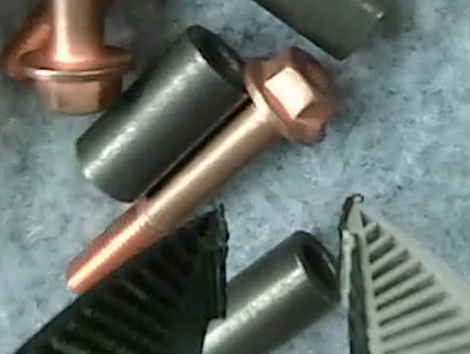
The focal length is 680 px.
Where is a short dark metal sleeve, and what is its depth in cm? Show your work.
Pixel: (267, 304)
Opposite edges: (237, 274), (286, 341)
Apparent size = sqrt((286 - 237)^2 + (341 - 274)^2) = 83 px
Physical size ≈ 1.7 cm
Depth = focal length * physical size / apparent size = 680 * 1.7 / 83 = 13.9 cm
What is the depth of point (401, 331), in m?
0.09
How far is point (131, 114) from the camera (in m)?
0.13
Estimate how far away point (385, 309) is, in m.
0.10
